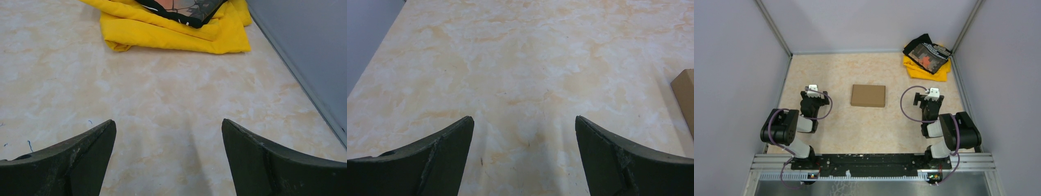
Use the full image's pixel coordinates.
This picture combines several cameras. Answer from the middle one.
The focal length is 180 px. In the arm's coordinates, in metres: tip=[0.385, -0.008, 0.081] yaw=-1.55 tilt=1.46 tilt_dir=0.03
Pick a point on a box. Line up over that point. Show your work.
Box: pixel (685, 100)
Where the gripper would land: (527, 146)
Gap right in the picture ≈ 0.188 m
Gap up in the picture ≈ 0.047 m
Picture right, in the arm's axes = (cos(yaw), sin(yaw)) = (cos(-1.55), sin(-1.55)) = (0.021, -1.000)
Picture up, in the arm's axes = (-sin(yaw), cos(yaw)) = (1.000, 0.021)
Move = gap right × picture right + gap up × picture up = 0.188 × (0.021, -1.000) + 0.047 × (1.000, 0.021) = (0.051, -0.187) m
Goal = tip + move = (0.385, -0.008) + (0.051, -0.187) = (0.436, -0.195) m
Length of the move = √(0.051² + (-0.187)²) = 0.194 m
Lined up to begin with (within 0.02 m)? 0.194 ≥ 0.02, so no
